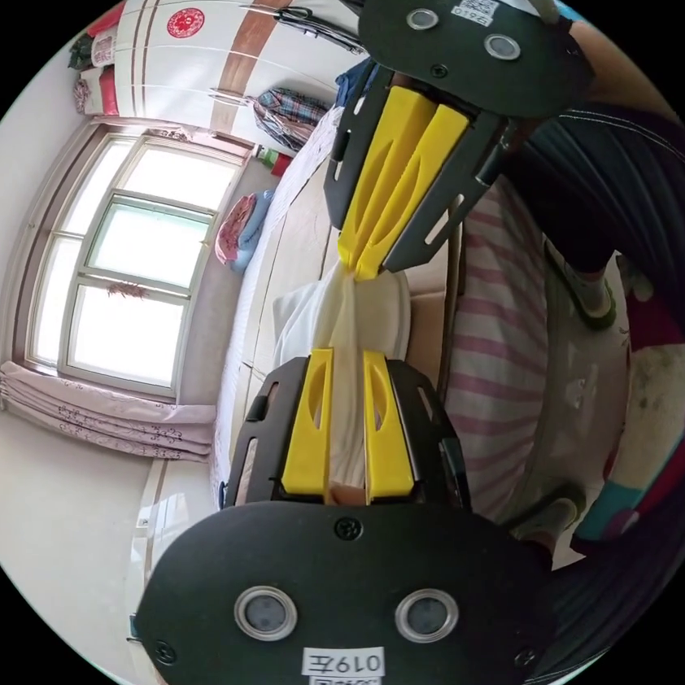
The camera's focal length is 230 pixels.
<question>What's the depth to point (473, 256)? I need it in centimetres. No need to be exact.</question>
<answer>Roughly 26 cm from the viewpoint.</answer>
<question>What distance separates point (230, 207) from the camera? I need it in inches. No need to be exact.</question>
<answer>It's roughly 107 in from the lens.</answer>
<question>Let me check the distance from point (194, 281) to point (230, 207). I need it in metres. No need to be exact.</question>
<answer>The distance is about 1.16 m.</answer>
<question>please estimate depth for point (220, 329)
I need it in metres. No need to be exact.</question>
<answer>Looks like 2.62 m.</answer>
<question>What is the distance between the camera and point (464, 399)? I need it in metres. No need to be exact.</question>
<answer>0.24 m or so.</answer>
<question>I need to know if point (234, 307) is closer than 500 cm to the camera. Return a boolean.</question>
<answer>true</answer>
